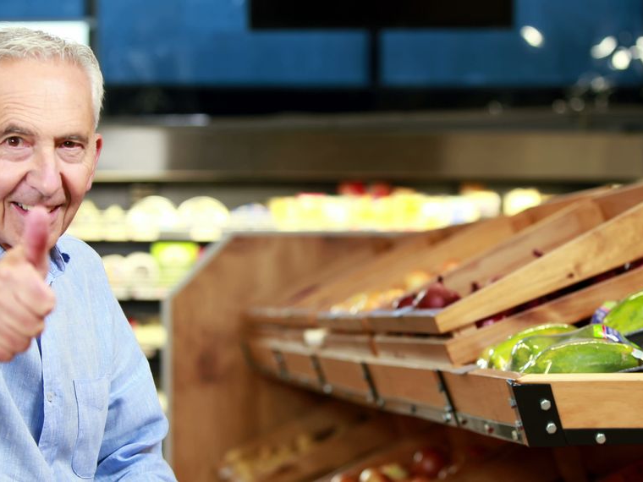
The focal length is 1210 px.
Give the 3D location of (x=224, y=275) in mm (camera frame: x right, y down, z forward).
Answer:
(-366, 129, 4552)

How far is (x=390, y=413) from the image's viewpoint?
13.7 ft

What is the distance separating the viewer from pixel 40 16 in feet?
23.2

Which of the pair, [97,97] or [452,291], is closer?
[97,97]

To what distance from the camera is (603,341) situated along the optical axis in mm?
1822

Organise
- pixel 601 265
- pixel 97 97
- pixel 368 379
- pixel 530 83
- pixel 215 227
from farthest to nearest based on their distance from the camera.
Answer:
pixel 530 83 > pixel 215 227 > pixel 368 379 > pixel 601 265 > pixel 97 97

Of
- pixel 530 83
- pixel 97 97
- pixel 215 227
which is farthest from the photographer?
pixel 530 83

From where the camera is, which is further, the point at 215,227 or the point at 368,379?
the point at 215,227

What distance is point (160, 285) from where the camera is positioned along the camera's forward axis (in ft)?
20.0

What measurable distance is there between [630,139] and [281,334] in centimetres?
344

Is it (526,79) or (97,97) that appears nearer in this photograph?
(97,97)

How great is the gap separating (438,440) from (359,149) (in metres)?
3.21

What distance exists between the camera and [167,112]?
7.34m

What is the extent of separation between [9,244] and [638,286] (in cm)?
136

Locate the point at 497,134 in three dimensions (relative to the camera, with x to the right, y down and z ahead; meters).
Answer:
(0.97, -0.58, 6.68)

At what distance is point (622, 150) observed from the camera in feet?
22.1

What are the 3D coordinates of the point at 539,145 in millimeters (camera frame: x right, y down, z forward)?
(1194, -522, 6677)

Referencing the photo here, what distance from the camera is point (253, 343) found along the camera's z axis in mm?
4349

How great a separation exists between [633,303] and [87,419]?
3.23 ft

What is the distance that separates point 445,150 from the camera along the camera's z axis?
6.65 m

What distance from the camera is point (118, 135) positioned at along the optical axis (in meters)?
6.43

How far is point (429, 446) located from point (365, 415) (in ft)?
2.96

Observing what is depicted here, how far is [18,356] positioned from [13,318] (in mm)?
533
